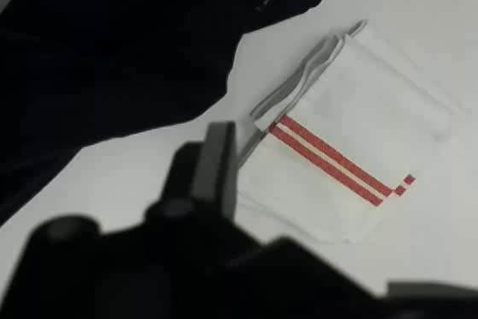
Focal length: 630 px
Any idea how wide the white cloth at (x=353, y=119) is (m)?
0.189 meters.
